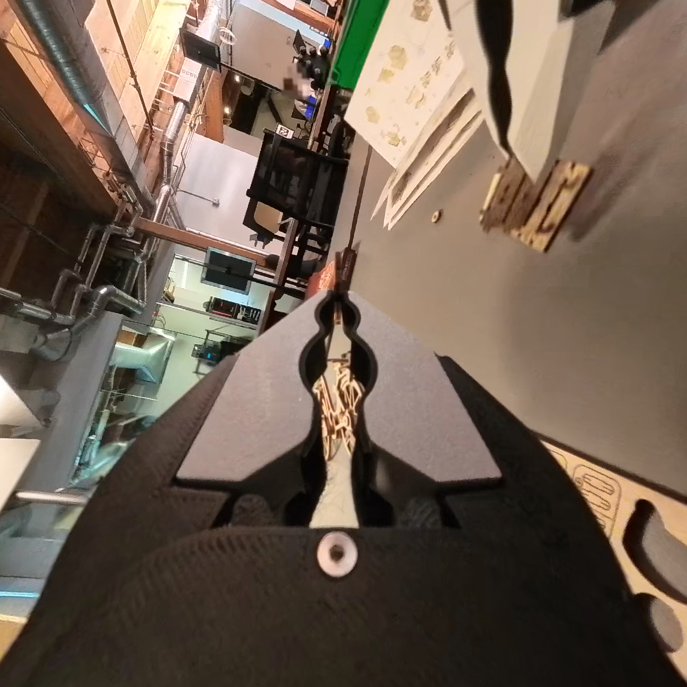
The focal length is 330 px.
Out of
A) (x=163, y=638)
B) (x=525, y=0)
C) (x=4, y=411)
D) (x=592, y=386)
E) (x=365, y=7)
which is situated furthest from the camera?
(x=4, y=411)

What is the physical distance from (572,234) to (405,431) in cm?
12.9

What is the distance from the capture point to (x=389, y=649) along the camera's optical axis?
1.71 inches

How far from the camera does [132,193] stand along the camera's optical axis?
4156 millimetres

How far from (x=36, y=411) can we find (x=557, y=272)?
5.217m

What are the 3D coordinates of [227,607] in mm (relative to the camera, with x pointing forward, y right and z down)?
(47, -16, 35)

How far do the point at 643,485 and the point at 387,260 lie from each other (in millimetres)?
287

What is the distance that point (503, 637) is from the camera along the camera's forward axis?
0.146 ft

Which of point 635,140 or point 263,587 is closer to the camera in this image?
point 263,587

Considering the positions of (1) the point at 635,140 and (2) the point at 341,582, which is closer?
(2) the point at 341,582

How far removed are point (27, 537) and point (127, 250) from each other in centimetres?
376.8

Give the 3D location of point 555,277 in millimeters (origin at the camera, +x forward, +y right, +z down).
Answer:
(148, 95, -30)

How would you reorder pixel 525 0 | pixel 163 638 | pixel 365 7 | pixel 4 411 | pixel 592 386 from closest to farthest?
pixel 163 638 < pixel 525 0 < pixel 592 386 < pixel 365 7 < pixel 4 411

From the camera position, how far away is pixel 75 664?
42 millimetres

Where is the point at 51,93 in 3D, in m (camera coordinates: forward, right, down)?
(3.263, -2.981, -2.571)

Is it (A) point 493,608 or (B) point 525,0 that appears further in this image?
(B) point 525,0

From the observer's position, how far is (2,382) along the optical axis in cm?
45.2

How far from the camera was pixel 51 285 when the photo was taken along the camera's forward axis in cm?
406.7

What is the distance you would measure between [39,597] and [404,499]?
0.201 feet

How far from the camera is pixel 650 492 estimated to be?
0.098m

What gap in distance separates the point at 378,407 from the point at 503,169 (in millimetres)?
125

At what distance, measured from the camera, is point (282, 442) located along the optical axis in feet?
0.238

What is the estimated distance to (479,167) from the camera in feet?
0.741
